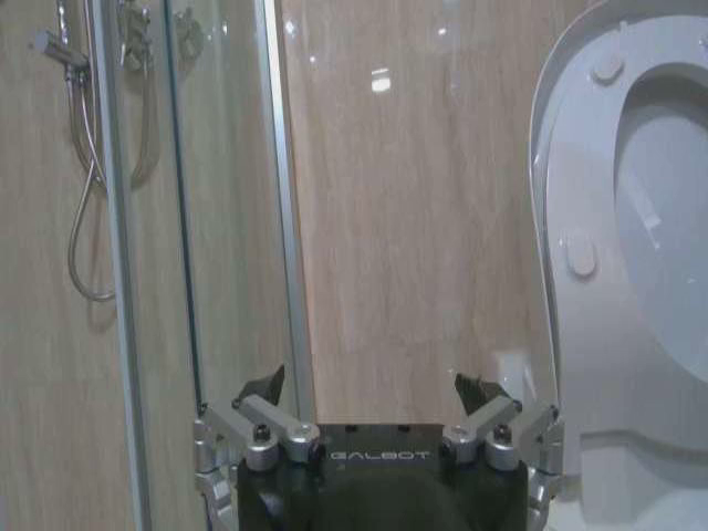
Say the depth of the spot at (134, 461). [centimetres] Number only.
35.5
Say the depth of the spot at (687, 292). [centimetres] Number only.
45.1
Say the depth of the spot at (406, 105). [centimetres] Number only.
78.7
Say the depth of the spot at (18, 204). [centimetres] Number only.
91.6
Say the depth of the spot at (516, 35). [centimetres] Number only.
75.6
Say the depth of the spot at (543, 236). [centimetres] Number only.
42.2
